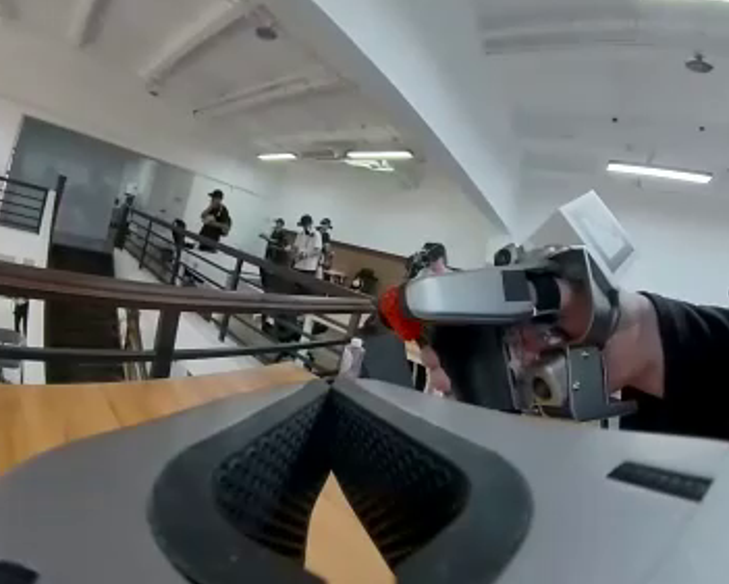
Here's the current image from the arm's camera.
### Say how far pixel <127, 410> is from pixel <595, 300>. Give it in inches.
roughly 31 inches

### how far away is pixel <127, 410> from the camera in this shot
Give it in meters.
roughly 0.56 meters

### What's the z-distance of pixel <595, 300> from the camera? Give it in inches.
roughly 8 inches

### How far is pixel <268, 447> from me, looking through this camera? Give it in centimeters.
roughly 8 centimeters

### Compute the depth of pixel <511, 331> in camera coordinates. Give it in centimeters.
roughly 22 centimeters

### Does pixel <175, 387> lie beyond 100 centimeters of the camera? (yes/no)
no

